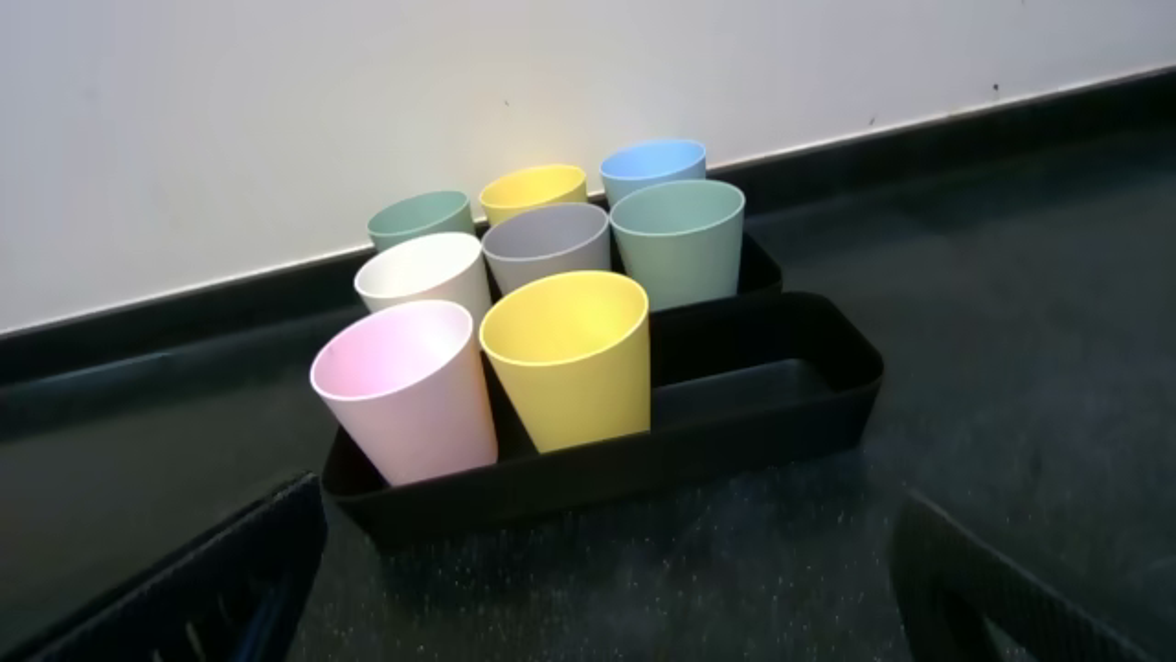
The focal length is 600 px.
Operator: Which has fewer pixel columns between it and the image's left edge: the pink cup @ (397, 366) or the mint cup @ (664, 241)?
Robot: The pink cup
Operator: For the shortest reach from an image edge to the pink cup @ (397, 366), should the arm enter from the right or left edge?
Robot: Left
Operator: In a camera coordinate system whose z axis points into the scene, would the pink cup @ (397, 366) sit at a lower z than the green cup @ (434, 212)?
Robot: Yes
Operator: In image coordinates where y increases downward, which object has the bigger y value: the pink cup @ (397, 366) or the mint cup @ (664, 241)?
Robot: The pink cup
